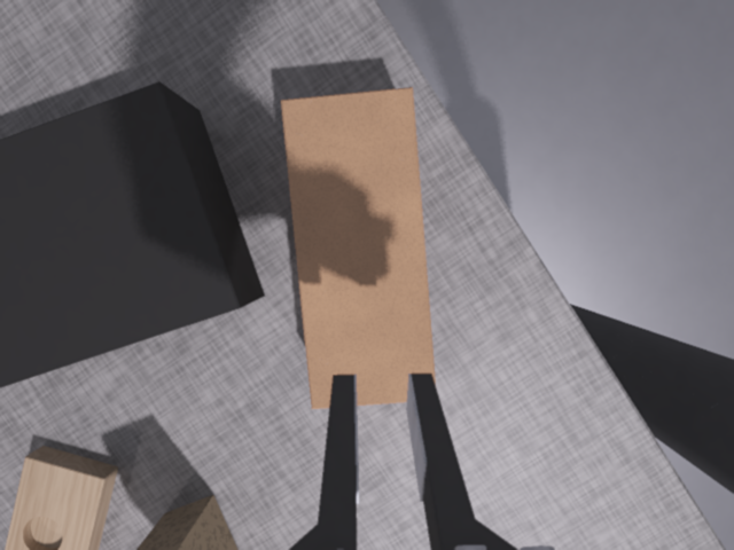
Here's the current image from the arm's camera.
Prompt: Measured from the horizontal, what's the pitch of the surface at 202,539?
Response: 90°

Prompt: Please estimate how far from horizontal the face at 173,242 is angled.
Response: 0°

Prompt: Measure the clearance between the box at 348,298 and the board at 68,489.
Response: 13.7cm

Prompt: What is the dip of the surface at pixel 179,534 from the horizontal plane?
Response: 90°

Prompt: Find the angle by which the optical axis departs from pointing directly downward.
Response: 5°

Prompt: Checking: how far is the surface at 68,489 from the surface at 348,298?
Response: 20.5cm

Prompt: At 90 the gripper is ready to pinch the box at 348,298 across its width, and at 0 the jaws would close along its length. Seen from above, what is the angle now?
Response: 85°

